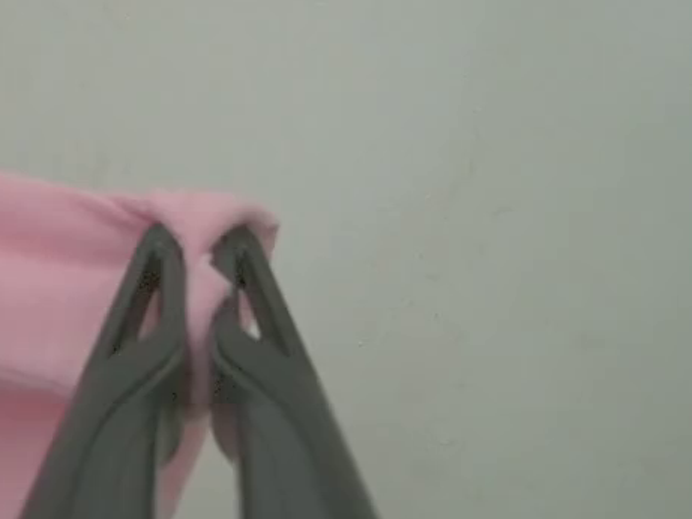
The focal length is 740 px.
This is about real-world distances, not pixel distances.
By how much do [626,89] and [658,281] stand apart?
117 millimetres

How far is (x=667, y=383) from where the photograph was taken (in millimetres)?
501

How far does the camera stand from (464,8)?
44.8 cm

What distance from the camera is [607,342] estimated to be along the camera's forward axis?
0.49 metres

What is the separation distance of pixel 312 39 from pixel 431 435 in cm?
26.5

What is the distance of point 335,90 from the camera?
0.46m

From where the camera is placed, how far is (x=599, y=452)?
0.51 meters

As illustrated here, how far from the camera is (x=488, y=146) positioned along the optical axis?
464 millimetres

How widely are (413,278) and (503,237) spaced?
59mm

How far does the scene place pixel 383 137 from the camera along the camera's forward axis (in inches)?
18.14

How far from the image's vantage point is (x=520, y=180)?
0.47 m

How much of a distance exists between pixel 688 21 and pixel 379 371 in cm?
27.4

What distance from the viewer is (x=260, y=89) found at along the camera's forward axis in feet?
1.49

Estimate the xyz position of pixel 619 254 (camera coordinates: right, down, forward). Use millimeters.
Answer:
(160, -4, 479)

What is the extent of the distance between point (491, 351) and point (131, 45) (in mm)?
298

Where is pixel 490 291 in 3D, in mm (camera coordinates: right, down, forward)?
(86, 19, 483)

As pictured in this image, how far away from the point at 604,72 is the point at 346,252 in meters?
0.18

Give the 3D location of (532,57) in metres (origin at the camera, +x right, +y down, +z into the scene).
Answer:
(0.107, -0.119, 0.454)
